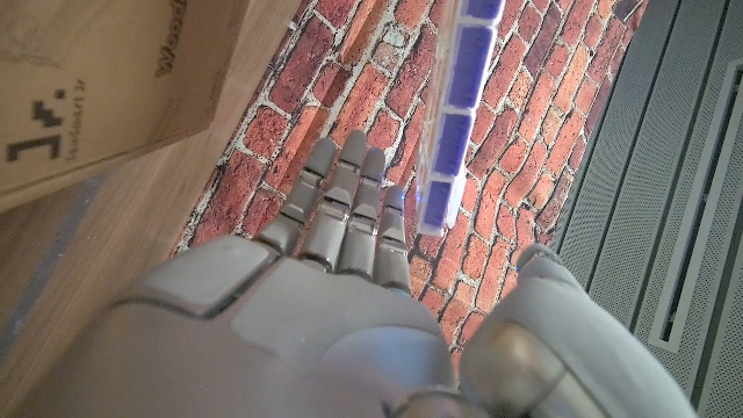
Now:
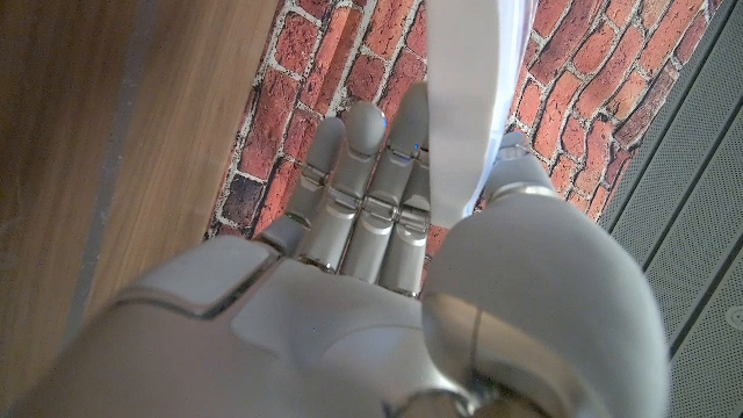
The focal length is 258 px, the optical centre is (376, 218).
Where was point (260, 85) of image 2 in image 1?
[225, 165]
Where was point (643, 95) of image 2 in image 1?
[552, 191]
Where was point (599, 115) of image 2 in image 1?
[523, 204]
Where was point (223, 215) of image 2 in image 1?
hidden
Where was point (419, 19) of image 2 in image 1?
[378, 122]
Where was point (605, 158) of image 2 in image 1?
[531, 240]
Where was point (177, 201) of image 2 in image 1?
[111, 289]
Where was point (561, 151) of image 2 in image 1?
[497, 233]
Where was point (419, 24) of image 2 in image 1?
[378, 126]
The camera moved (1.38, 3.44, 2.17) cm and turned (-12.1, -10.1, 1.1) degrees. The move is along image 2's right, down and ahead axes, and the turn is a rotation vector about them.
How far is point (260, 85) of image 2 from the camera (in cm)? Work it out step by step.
Same point in image 1: (225, 165)
Lens distortion: small, but non-square pixels can throw off triangulation
Depth ≈ 46.9 cm
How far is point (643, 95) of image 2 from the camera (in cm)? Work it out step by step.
Same point in image 1: (552, 191)
Lens distortion: small, but non-square pixels can throw off triangulation
Depth ≈ 59.4 cm
